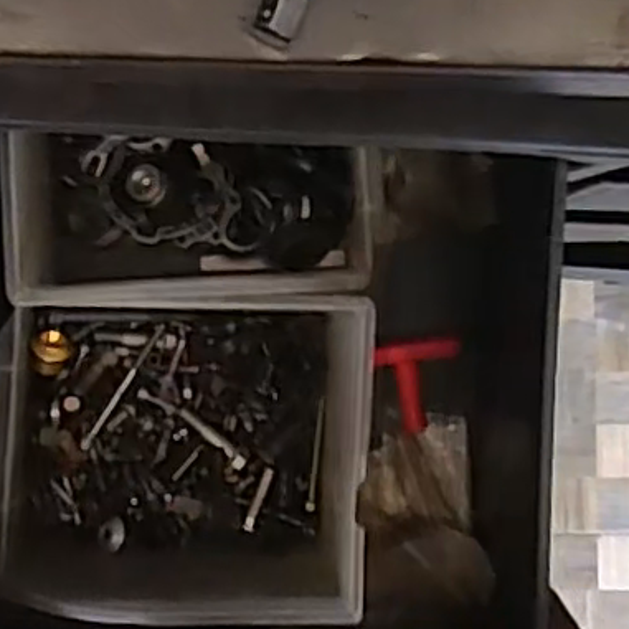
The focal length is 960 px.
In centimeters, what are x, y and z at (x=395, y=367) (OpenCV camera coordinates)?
(4.8, 3.1, 59.2)

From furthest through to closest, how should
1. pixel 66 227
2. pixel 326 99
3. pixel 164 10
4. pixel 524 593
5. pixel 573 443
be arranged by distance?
pixel 573 443, pixel 66 227, pixel 524 593, pixel 326 99, pixel 164 10

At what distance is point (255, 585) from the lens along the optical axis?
575mm

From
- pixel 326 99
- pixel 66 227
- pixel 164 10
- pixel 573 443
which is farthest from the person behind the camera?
pixel 573 443

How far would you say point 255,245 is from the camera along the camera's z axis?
55.2cm

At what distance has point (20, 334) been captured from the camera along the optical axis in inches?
20.52

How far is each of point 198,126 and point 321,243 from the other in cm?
14.7

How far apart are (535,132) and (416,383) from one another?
7.81 inches

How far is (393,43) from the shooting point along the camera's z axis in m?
0.342

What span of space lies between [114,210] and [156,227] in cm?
2.6

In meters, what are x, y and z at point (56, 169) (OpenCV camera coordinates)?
(-0.152, -0.085, 0.555)

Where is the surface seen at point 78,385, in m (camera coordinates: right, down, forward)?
(-0.138, 0.041, 0.560)

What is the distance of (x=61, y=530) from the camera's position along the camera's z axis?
58.0 centimetres

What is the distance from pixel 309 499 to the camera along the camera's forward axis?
57.9 centimetres

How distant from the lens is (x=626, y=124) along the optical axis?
462 millimetres

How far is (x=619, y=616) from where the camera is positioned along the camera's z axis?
122.9 cm

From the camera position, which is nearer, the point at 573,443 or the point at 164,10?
the point at 164,10

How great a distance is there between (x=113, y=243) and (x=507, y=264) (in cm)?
23.7

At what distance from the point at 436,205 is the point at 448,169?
23 mm

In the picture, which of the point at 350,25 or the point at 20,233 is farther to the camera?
the point at 20,233

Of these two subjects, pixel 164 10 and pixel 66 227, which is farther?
pixel 66 227

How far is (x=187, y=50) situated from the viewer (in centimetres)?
33.4

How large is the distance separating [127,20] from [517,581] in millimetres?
354
